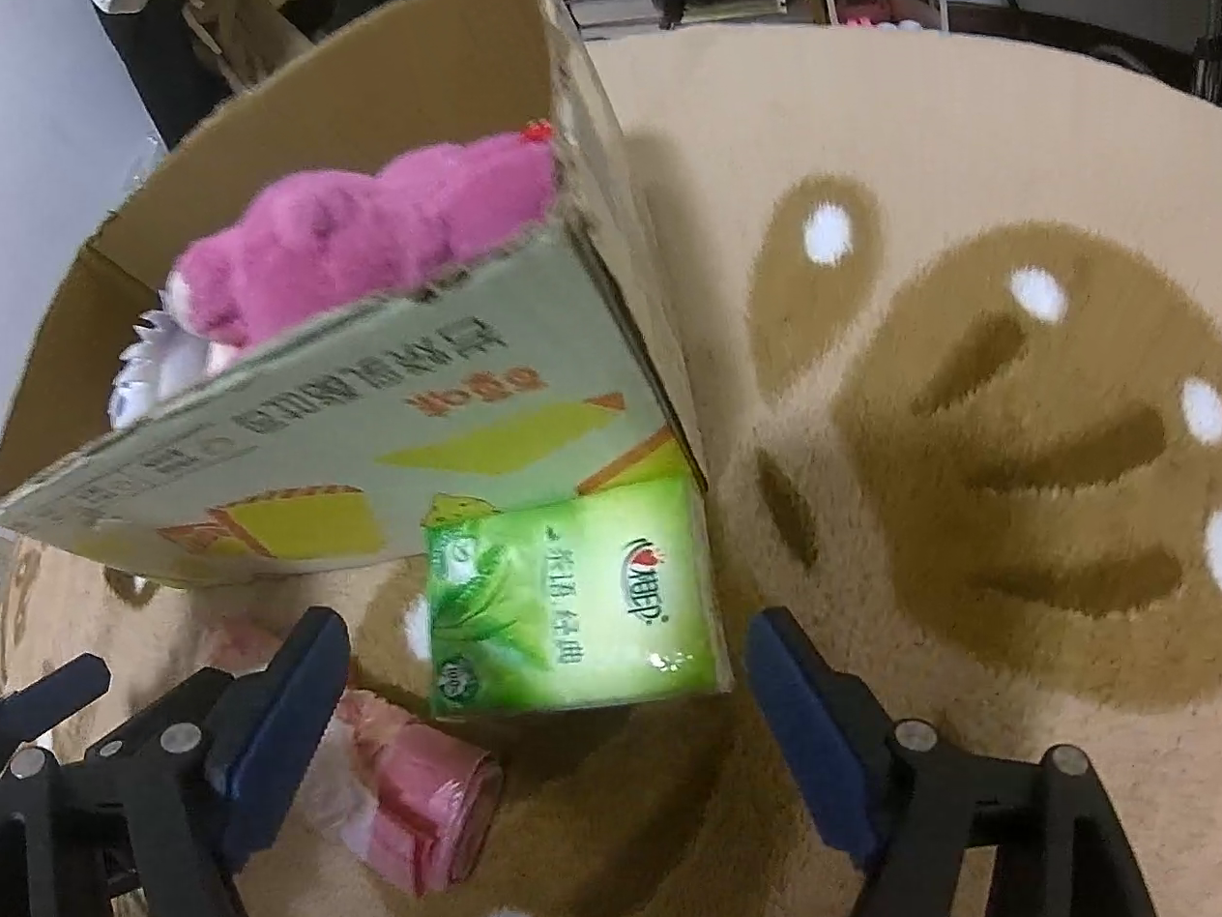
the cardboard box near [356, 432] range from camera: 114 mm
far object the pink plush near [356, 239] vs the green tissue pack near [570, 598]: the green tissue pack
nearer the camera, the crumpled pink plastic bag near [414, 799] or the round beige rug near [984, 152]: the crumpled pink plastic bag
